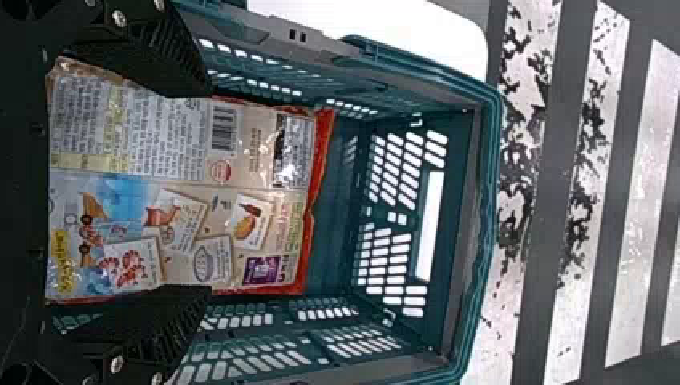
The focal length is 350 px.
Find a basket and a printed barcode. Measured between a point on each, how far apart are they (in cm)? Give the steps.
Basket: pixel (379, 326), depth ≈ 29.1 cm
Printed barcode: pixel (225, 132), depth ≈ 25.4 cm
Gap across the image ≈ 19.6 cm
Depth gap = 29.1 - 25.4 = 3.7 cm
Straight-line distance = √(gap across the image² + depth gap²) = √(19.6² + 3.7²) = 19.9 cm
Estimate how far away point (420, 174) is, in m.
0.29
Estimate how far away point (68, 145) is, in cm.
20.7
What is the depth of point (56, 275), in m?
0.21
